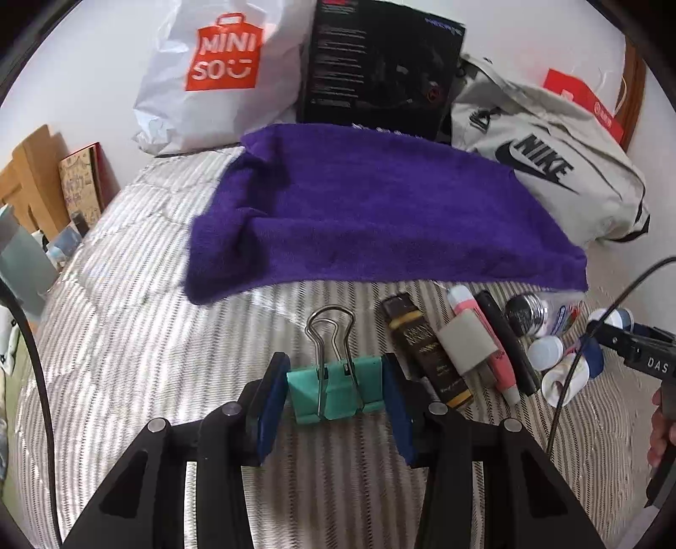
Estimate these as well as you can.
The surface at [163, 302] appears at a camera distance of 14.3 cm.
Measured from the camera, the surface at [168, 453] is 5.4 cm away.
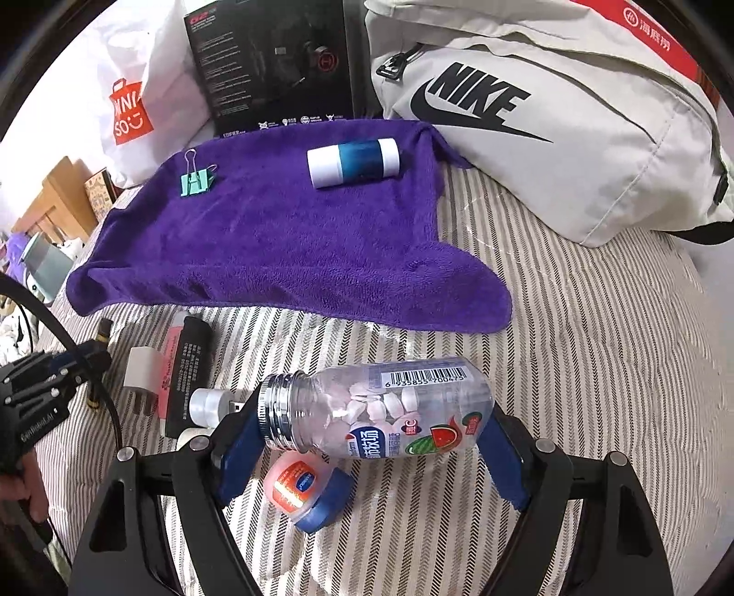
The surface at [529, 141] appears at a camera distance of 15.9 cm.
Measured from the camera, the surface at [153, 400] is 13.9 cm away.
